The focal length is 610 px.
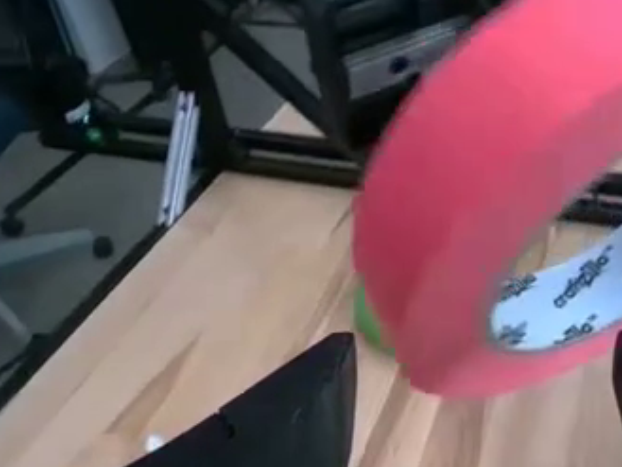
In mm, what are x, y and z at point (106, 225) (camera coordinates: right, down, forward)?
(-665, -23, 2225)

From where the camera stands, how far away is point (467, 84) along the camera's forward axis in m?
0.095

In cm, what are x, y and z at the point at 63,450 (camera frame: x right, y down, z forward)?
(-19.6, 17.7, 53.7)

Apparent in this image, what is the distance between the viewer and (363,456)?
47.2 centimetres

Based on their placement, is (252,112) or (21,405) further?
(252,112)

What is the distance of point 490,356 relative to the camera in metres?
0.145

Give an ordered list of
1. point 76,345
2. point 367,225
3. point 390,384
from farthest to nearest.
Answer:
point 76,345, point 390,384, point 367,225

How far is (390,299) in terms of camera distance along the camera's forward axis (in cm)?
12.2

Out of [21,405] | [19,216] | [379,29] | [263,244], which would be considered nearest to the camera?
[379,29]

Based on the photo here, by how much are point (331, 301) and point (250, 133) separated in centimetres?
32.4

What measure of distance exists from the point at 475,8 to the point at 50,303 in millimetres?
2003

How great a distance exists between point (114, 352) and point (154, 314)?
0.052 m

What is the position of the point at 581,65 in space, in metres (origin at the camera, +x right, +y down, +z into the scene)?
(0.040, -0.025, 0.086)

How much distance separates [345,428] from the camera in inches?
3.78

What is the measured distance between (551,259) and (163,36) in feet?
1.564

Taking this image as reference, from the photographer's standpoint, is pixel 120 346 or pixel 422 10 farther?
pixel 120 346

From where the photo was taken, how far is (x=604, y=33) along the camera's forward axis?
3.38 inches

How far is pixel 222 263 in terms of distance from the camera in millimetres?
683

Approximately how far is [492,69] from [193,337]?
545mm

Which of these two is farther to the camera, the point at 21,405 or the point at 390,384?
the point at 21,405

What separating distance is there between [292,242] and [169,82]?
9.60 inches

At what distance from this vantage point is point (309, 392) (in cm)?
8.0

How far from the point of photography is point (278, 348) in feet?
1.884
